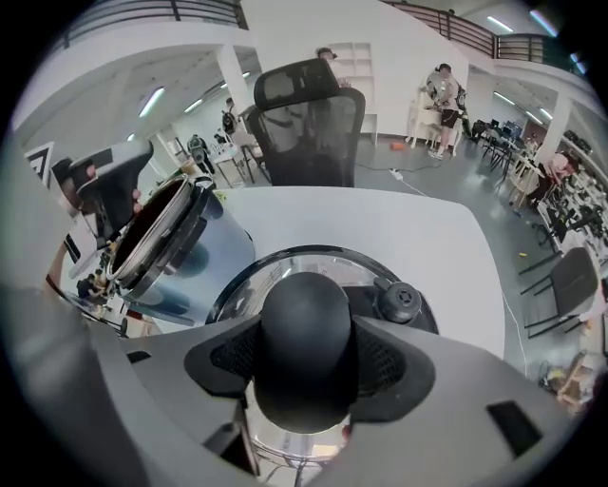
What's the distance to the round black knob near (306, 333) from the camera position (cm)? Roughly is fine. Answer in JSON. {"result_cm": 8}
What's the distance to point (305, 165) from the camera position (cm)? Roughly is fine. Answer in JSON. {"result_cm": 64}
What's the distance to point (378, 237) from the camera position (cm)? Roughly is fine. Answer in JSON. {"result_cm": 29}
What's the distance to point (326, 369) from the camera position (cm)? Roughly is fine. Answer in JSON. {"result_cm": 8}
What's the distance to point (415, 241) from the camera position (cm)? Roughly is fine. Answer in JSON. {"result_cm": 26}
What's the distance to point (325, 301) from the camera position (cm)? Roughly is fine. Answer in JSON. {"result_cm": 10}
